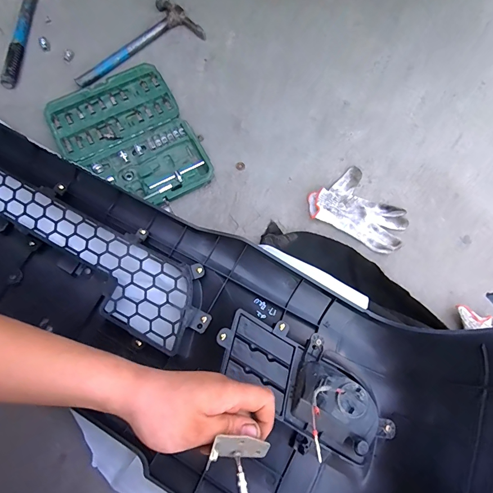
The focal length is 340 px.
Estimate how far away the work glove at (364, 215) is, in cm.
62.6
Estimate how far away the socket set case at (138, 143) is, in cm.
64.1
